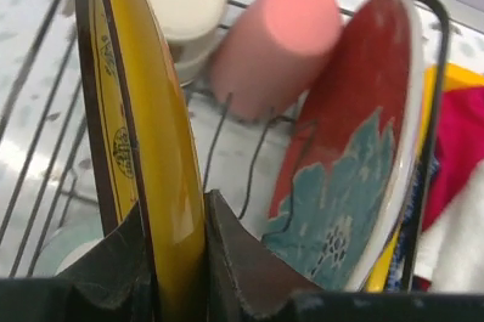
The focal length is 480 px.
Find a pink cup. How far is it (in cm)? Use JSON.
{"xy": [281, 45], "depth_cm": 29.2}
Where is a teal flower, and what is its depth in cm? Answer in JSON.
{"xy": [348, 156], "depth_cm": 29.1}
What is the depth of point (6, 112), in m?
0.393
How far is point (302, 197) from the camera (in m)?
0.354
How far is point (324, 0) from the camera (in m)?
0.299
